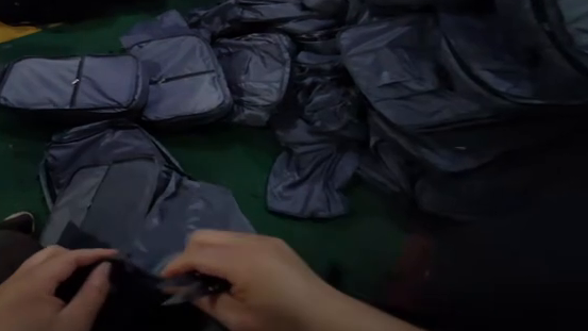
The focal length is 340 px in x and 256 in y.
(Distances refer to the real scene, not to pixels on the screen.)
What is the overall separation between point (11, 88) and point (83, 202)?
62.6 cm

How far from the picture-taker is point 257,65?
3.933 feet

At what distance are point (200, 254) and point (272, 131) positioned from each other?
102.8cm

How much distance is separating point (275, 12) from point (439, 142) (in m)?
0.772

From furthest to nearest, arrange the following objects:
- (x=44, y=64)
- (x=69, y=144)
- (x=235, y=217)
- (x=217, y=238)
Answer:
(x=44, y=64)
(x=69, y=144)
(x=235, y=217)
(x=217, y=238)

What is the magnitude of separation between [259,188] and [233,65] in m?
0.594

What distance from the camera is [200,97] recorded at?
42.41 inches

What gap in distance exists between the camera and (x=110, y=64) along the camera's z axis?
0.987 meters

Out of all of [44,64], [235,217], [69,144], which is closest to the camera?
[235,217]

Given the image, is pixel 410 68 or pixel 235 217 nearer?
pixel 235 217

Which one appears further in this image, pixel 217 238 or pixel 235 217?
pixel 235 217

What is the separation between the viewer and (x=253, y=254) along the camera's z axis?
257 mm

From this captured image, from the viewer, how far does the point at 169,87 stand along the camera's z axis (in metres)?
1.101

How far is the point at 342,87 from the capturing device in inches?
50.83

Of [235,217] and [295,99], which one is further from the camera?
[295,99]

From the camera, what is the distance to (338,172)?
4.247 ft

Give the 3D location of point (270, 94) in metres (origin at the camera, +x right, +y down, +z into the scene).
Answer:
(-0.064, -0.306, 1.144)

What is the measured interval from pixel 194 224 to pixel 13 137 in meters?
0.858

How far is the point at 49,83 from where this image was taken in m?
0.884

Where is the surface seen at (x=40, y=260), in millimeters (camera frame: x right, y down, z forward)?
(-179, 99, 226)

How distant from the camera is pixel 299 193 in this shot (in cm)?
119.6

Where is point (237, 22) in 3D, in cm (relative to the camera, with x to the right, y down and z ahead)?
(-20.8, -83.1, 141.4)

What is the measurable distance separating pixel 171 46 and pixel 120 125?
0.480 m
